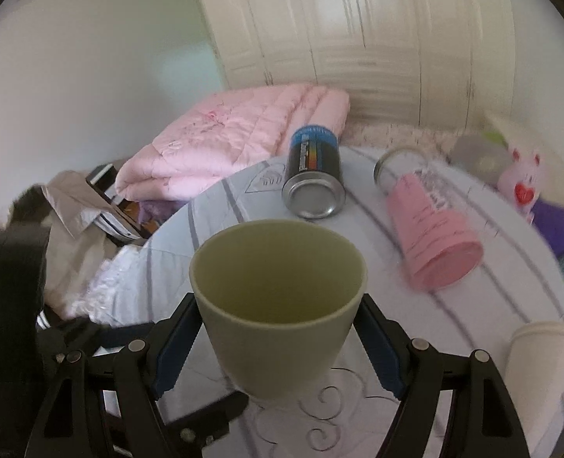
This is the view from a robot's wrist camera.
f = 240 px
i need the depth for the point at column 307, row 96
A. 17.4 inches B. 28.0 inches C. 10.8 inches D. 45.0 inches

D. 45.0 inches

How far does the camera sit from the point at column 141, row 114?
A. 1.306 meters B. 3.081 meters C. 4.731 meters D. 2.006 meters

D. 2.006 meters

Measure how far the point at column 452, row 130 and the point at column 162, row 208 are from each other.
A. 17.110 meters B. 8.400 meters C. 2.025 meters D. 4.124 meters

C. 2.025 meters

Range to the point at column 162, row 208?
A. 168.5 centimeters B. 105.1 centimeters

B. 105.1 centimeters

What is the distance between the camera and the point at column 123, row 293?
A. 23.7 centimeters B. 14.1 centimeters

A. 23.7 centimeters

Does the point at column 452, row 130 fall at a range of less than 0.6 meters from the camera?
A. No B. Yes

A. No

